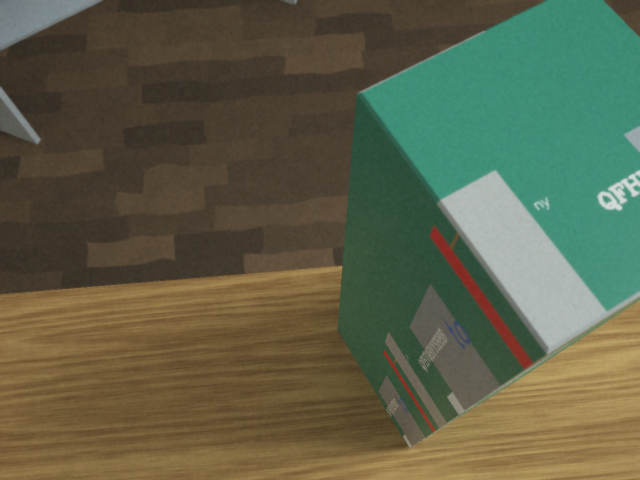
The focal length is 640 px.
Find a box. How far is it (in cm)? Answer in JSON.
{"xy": [492, 209], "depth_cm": 13.3}
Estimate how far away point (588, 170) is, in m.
0.136
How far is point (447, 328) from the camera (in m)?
0.169
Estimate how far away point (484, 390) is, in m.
0.166
